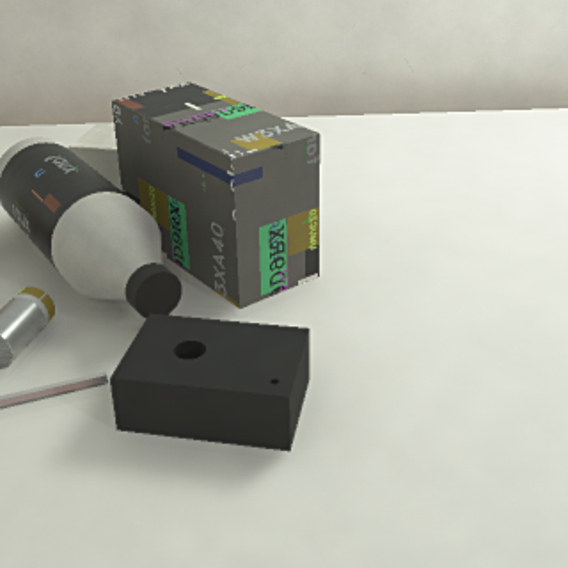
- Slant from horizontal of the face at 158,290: 90 degrees
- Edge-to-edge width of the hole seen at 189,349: 1.7 cm
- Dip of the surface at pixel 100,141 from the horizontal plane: 2 degrees
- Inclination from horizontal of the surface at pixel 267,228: 90 degrees
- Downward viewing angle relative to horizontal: 30 degrees
